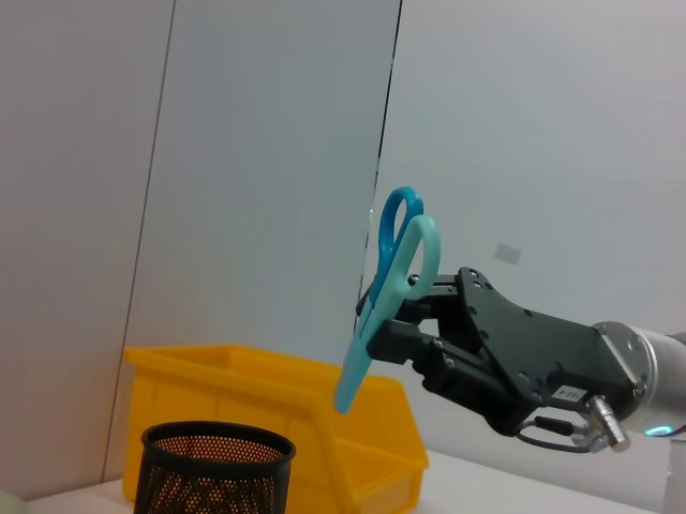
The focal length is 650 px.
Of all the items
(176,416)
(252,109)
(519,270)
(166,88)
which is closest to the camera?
(176,416)

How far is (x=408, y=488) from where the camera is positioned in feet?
1.695

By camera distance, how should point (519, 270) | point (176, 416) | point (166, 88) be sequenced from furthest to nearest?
point (519, 270), point (166, 88), point (176, 416)

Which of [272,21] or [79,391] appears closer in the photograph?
[79,391]

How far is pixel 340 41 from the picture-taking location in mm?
807

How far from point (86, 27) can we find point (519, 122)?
21.17 inches

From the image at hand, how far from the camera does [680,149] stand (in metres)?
0.755

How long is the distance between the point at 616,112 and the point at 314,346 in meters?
0.464

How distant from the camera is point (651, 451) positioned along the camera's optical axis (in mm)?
739

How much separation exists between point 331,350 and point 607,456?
0.352m

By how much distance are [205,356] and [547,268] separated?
43.9 cm

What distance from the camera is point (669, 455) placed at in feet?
2.406

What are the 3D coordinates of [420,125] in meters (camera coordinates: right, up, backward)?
(0.117, 0.184, -0.894)

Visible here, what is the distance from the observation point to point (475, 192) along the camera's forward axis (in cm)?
85.2

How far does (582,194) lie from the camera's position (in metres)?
0.795

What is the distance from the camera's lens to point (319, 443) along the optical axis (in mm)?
437

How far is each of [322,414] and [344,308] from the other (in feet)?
1.482

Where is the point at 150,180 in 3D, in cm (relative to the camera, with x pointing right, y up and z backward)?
(-16.2, 7.0, -57.6)

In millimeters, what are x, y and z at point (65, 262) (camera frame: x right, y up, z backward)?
(-210, -2, -512)

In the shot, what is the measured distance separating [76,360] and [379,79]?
0.564m

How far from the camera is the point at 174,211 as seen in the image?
23.68 inches

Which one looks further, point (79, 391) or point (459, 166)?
point (459, 166)

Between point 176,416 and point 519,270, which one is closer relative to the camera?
point 176,416
